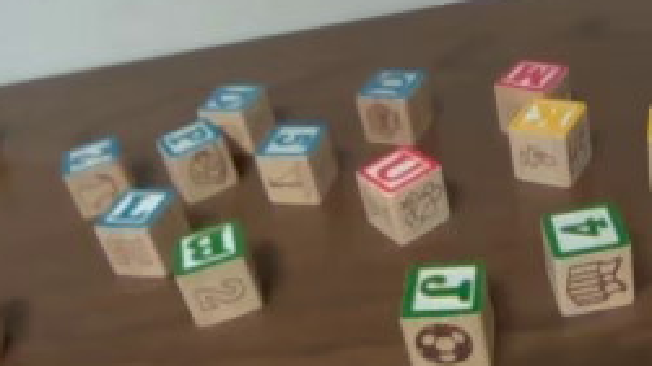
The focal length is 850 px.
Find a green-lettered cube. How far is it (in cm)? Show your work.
Position in the image: (448, 320)
Endpoints: (401, 319), (492, 319)
Apparent size = 492 - 401 = 91 px
Physical size ~ 3.3 cm
Distance from the camera = focal length * physical size / apparent size = 850 * 3.3 / 91 = 30.8 cm
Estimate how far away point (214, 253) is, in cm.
36.1
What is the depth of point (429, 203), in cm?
39.0
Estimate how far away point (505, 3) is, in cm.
60.3
